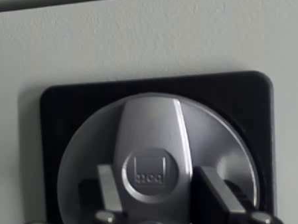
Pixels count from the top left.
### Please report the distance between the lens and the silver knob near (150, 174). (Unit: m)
0.17 m

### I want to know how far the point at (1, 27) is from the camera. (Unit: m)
0.19 m

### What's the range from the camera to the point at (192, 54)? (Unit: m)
0.18 m

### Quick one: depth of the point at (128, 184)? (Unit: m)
0.17 m

